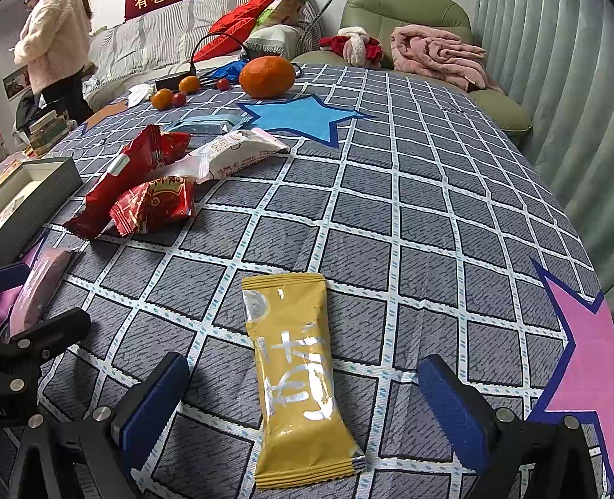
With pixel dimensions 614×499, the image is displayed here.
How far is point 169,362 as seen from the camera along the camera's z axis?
0.289 feet

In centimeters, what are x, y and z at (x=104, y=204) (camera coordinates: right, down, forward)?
(-13.1, -3.3, 14.1)

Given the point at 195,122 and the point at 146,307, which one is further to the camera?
the point at 195,122

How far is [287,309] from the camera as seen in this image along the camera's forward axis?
0.116 m

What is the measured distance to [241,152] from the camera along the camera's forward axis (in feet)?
0.630

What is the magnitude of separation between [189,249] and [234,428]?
0.103 m

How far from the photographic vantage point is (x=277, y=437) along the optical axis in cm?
7.5

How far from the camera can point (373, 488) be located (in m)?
0.070

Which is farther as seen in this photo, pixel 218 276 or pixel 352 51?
pixel 352 51

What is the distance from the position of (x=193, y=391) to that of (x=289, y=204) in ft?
0.399

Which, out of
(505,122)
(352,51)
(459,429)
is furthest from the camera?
(352,51)

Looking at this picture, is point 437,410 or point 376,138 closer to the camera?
point 437,410

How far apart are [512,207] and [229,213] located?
0.228m

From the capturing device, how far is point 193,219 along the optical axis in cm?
16.5

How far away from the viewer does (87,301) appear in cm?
12.3

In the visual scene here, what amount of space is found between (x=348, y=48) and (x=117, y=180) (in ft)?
3.543

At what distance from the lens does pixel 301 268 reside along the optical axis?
140 mm

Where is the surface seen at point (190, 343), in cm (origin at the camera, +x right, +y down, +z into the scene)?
(-5.3, 4.2, 11.2)

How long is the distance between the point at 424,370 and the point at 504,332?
2.50 inches

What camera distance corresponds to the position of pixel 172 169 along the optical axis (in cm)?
17.2

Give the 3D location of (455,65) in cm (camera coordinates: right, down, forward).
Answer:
(61.6, -79.2, 83.6)

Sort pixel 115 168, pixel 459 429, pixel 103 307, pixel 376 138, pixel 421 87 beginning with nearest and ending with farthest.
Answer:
pixel 459 429 → pixel 103 307 → pixel 115 168 → pixel 376 138 → pixel 421 87

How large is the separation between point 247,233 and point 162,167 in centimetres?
8.9
